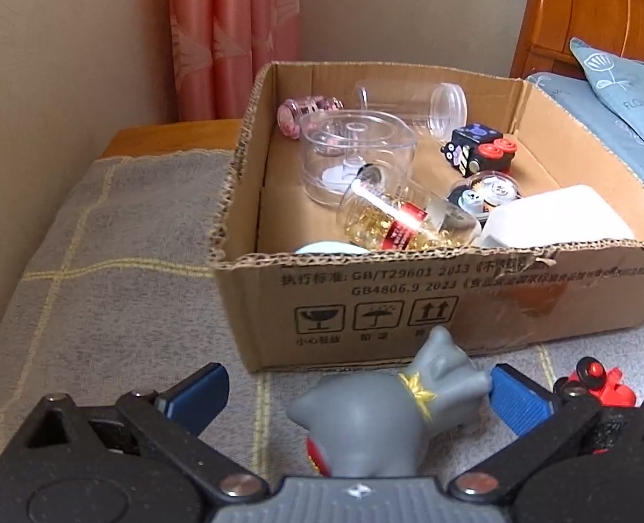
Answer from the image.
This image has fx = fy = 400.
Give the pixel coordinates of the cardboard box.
(471, 309)
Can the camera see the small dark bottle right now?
No.
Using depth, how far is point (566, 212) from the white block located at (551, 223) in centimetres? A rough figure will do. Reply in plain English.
The distance separating point (566, 212) and the white block located at (551, 223) is roughly 2 centimeters.
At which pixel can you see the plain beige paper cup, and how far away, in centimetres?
I can't tell, because I don't see any plain beige paper cup.
